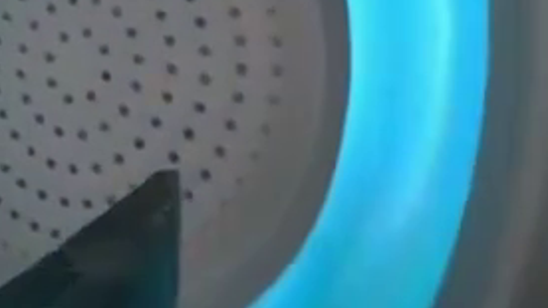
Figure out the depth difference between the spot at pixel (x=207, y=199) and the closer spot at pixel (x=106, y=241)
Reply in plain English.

Compared with the spot at pixel (x=106, y=241), the spot at pixel (x=207, y=199) is farther from the lens by 63 mm.

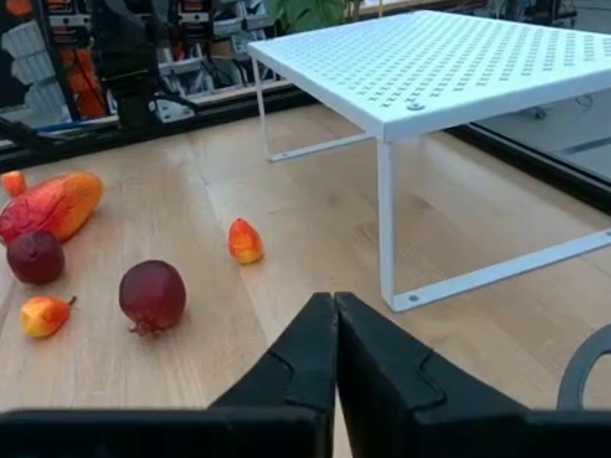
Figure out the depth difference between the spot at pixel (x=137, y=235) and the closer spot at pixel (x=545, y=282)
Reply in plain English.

Compared with the spot at pixel (x=545, y=282), the spot at pixel (x=137, y=235) is farther from the lens by 100 mm.

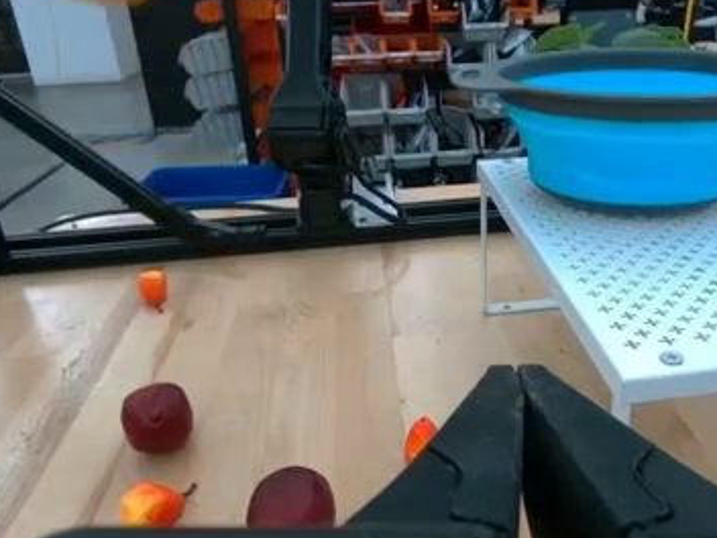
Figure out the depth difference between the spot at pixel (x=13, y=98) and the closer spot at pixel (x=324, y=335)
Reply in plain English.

Compared with the spot at pixel (x=324, y=335), the spot at pixel (x=13, y=98) is farther from the lens by 123 mm.

